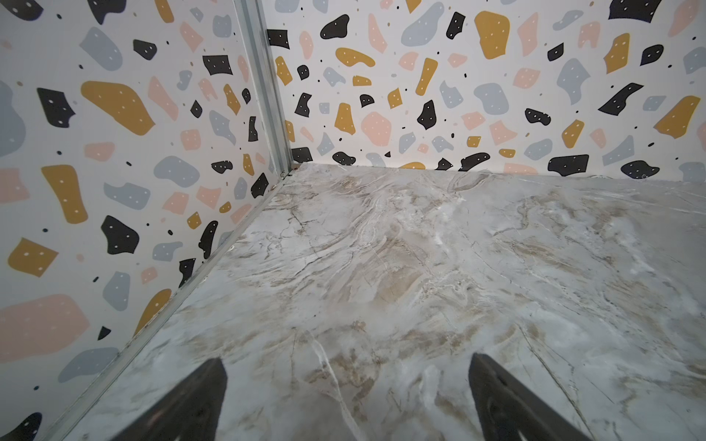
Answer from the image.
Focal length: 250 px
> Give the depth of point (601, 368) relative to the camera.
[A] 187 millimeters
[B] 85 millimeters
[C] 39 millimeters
[A]
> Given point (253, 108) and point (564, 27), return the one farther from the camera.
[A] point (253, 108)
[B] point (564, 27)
[A]
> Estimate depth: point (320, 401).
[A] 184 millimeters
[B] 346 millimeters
[A]
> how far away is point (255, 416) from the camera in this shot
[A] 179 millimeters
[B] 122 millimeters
[A]
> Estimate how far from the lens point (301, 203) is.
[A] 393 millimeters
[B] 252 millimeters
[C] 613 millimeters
[A]
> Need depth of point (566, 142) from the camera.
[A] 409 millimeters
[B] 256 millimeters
[A]
